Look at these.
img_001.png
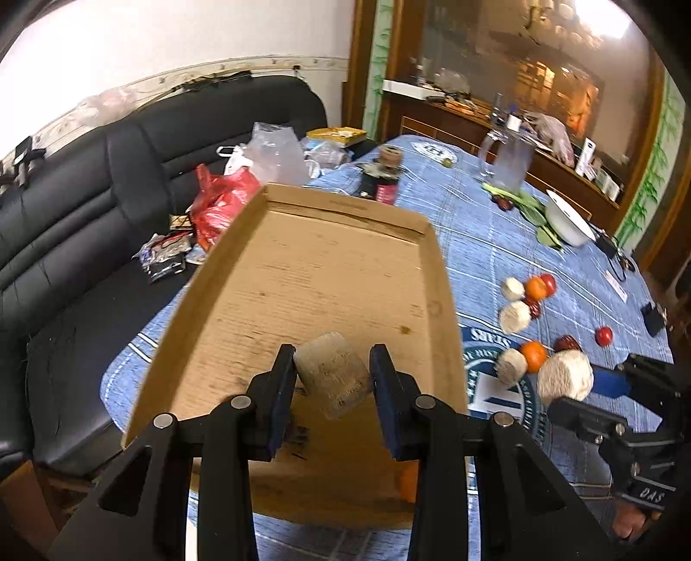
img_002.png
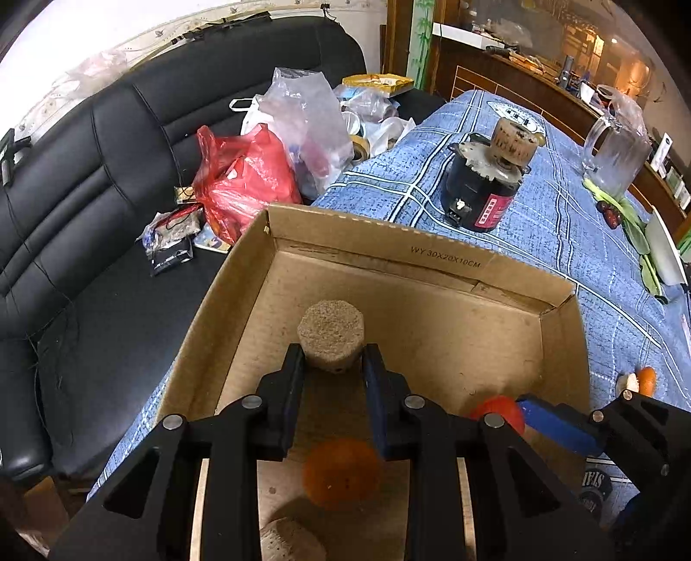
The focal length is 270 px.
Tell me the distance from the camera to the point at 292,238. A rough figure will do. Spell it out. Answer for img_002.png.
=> one hundred forty-five millimetres
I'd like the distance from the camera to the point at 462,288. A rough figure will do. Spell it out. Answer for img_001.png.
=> two hundred seventy-seven millimetres
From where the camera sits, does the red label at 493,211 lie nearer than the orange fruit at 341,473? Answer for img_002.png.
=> no
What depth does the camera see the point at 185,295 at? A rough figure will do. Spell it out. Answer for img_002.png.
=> five hundred forty millimetres
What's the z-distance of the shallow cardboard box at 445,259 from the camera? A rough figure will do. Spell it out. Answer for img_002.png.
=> one hundred thirty-four millimetres
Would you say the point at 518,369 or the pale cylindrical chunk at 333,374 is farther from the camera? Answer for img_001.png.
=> the point at 518,369
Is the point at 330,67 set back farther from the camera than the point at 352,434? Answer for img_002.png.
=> yes
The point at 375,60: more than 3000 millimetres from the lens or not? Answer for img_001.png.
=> no
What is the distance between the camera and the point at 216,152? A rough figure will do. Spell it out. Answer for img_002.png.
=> four hundred sixty-six millimetres
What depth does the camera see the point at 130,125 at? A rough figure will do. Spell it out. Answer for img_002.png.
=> four hundred eighty-five millimetres
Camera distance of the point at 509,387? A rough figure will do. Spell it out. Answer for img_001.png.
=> one hundred ninety-six millimetres
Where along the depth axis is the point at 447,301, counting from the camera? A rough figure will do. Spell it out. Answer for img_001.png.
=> two hundred twenty-two millimetres
